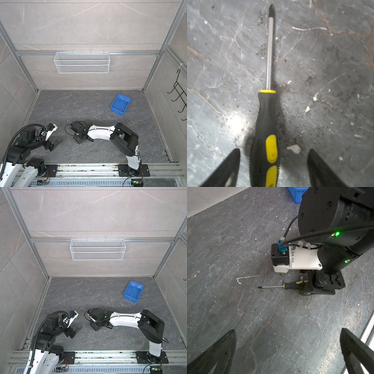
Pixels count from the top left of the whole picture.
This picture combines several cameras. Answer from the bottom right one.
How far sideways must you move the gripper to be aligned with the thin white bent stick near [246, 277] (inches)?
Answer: 4.8 in left
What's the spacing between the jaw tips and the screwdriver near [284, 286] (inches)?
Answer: Approximately 7.7 in
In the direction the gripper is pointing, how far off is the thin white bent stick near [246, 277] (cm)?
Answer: Approximately 22.3 cm
